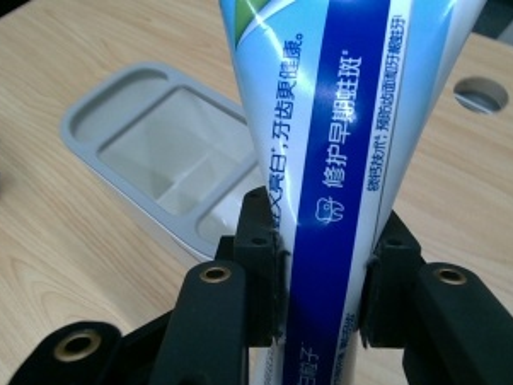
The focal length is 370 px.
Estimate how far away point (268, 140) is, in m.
0.078
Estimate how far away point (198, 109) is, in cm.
21.5
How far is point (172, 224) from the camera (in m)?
0.170
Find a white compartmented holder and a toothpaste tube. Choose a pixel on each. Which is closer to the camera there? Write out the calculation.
White compartmented holder: at (154, 130), depth ≈ 21.2 cm
Toothpaste tube: at (343, 62), depth ≈ 7.1 cm
Depths: 7.1 < 21.2
Answer: toothpaste tube
